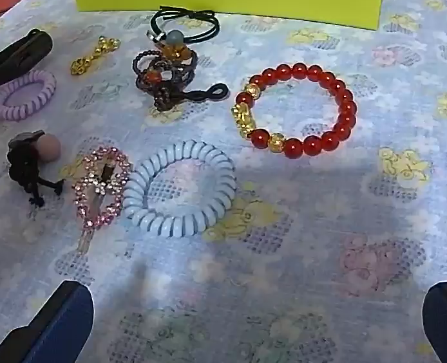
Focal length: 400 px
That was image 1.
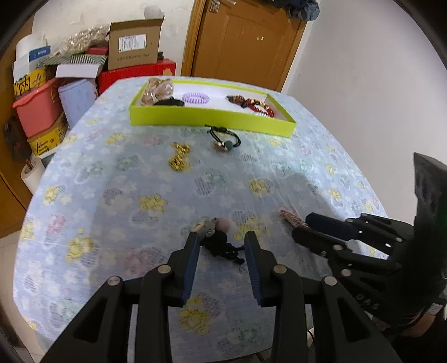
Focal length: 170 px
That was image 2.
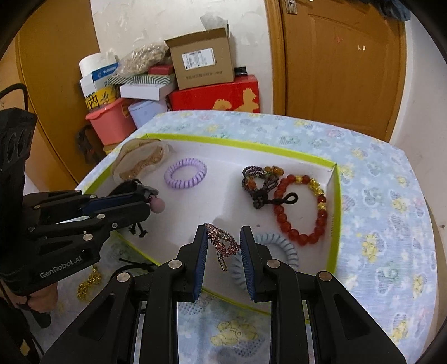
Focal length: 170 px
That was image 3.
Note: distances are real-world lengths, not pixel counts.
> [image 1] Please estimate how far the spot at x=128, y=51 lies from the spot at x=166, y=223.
roughly 16.1 centimetres
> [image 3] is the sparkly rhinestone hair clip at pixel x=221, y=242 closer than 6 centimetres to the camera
no
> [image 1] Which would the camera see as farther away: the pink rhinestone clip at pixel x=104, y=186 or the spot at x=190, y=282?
the pink rhinestone clip at pixel x=104, y=186
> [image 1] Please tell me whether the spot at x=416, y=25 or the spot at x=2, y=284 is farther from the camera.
the spot at x=416, y=25
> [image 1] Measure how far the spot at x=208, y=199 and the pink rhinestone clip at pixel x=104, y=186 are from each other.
roughly 5.2 centimetres
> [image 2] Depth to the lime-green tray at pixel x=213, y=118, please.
roughly 24.3 centimetres
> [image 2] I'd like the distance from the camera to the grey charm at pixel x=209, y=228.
roughly 13.3 centimetres
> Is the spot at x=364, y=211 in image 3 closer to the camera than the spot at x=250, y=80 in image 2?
yes
